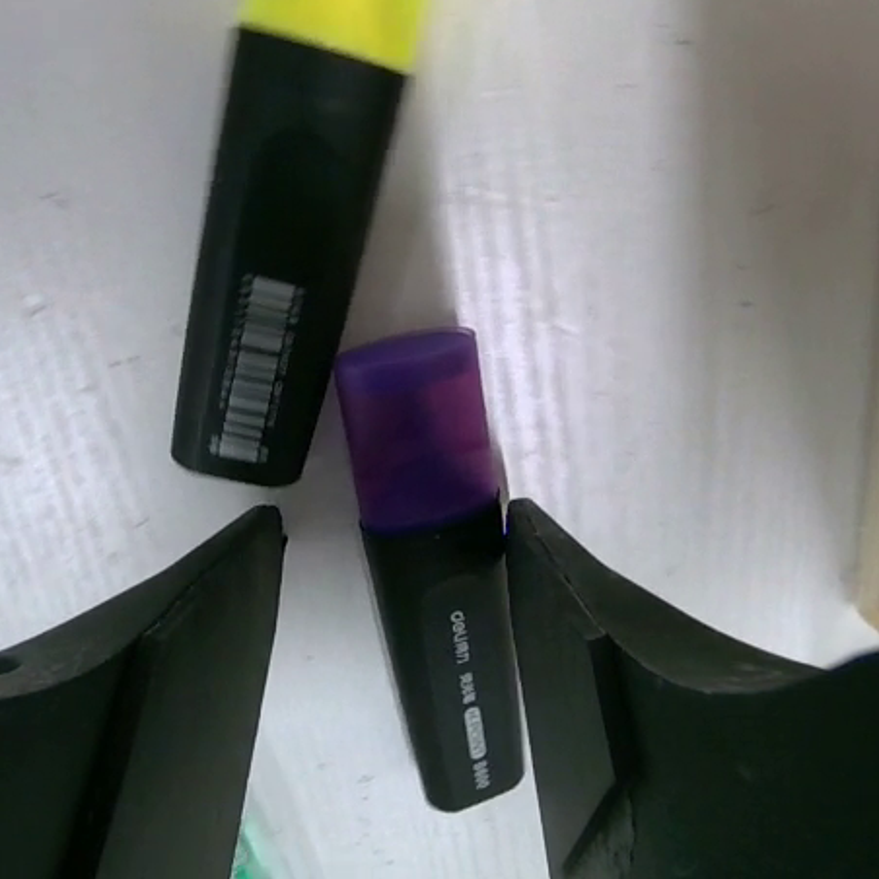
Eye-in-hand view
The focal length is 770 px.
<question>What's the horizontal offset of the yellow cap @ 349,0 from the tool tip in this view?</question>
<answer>Just about 0.005 metres to the left.</answer>
